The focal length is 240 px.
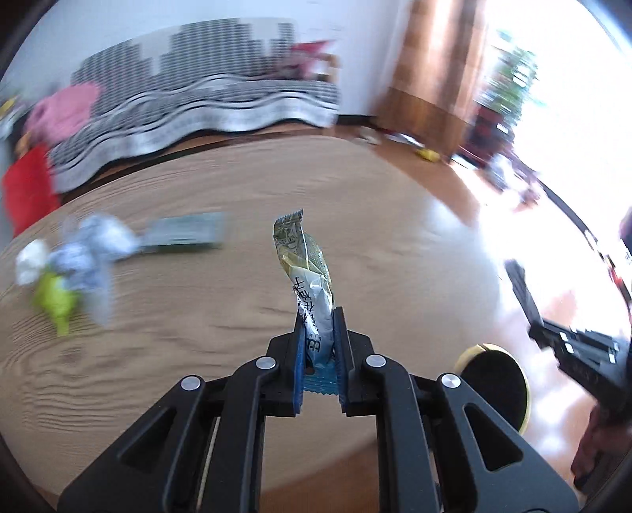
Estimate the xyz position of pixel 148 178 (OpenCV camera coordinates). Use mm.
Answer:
(-316, -146, 361)

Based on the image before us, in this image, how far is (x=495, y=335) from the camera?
215 millimetres

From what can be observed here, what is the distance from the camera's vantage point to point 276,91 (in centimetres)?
86.9

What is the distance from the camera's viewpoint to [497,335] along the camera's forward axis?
8.48 inches

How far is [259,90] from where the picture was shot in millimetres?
846

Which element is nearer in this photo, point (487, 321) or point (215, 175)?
point (487, 321)

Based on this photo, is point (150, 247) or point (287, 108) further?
point (287, 108)

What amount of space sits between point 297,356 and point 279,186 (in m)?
0.317

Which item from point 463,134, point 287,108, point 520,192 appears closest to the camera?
point 287,108

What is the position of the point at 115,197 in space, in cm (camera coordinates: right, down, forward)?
(-36.6, -10.7, 32.0)

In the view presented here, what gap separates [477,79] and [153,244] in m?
2.143

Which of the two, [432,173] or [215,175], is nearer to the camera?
[215,175]

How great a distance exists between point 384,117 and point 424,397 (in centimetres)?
232.1

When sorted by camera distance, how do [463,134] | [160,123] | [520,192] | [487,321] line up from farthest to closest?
[520,192]
[463,134]
[160,123]
[487,321]

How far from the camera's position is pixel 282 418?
0.509 ft

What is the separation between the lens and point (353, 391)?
6.6cm

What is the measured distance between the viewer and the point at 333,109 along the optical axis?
1.028 m

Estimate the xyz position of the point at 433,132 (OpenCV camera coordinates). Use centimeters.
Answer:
(94.6, -100.0, 162.0)

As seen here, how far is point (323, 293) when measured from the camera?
4.53 inches

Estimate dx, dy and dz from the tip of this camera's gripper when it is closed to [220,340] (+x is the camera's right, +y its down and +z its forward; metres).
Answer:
(-0.085, 0.039, 0.063)

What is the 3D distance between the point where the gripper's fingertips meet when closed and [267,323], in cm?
9.5

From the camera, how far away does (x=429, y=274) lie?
269 mm

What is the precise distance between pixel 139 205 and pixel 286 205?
0.799 ft

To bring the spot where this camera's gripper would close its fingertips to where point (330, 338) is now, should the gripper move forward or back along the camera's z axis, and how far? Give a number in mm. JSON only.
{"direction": "back", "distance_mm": 26}

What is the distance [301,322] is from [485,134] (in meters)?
2.543

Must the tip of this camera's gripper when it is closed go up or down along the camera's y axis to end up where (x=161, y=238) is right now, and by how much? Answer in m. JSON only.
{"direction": "up", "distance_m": 0.056}

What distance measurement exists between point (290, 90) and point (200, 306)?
103.6 centimetres
